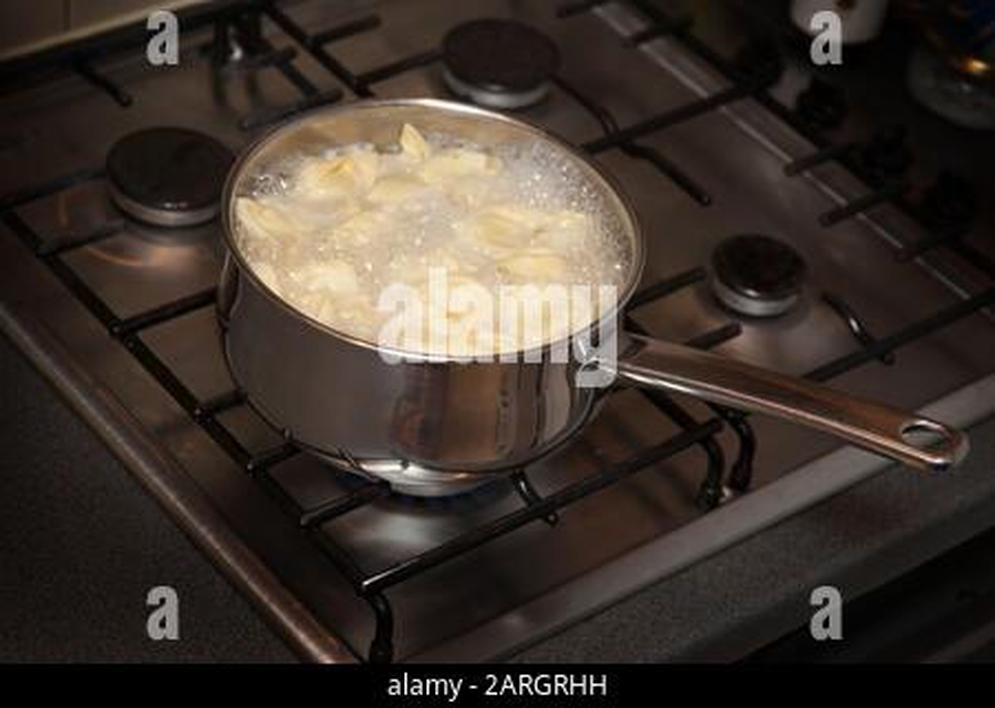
What's the as-the-crow-flies distance from the pasta piece near (339, 175) to the stainless steel saucepan near (485, 399)?
(A) 0.16 m
(B) 0.09 m
(C) 0.02 m
(D) 0.04 m
Answer: (A)
What's the as-the-crow-flies distance from the burner cap near (169, 175) to the spot at (962, 38)?
(A) 1.12 m
(B) 0.45 m
(C) 0.71 m
Answer: (B)
What's the as-the-crow-flies distance from the pan handle near (788, 401) to the spot at (531, 167)?
(A) 0.04 m
(B) 0.07 m
(C) 0.19 m
(D) 0.11 m
Answer: (C)
What's the as-the-crow-flies distance from the spot at (465, 417) to the spot at (558, 43)?
(A) 0.42 m
(B) 0.83 m
(C) 1.63 m
Answer: (A)
The pasta piece near (339, 175) vs the spot at (558, 43): is the first one farther from the camera?
(A) No
(B) Yes
Answer: (A)
